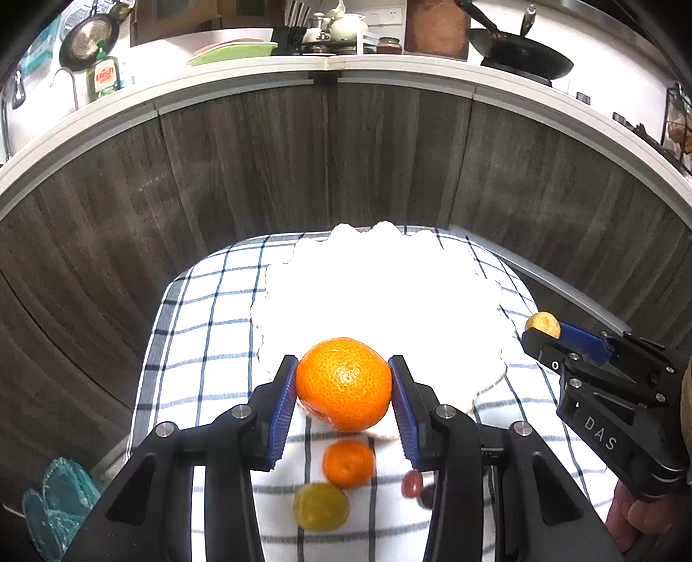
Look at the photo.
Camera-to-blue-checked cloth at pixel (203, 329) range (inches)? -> About 12.6 in.
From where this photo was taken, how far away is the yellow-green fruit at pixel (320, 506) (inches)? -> About 6.1 in.
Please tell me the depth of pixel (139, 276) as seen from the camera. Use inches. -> About 16.7 in.
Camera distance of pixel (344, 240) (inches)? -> About 14.4 in.
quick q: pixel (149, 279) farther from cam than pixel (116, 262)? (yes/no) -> Yes.
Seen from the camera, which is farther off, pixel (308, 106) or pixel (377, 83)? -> Pixel (308, 106).
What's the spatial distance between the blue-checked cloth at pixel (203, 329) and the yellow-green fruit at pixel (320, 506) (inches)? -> About 10.4 in.
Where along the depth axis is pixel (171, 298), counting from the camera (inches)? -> About 13.9 in.
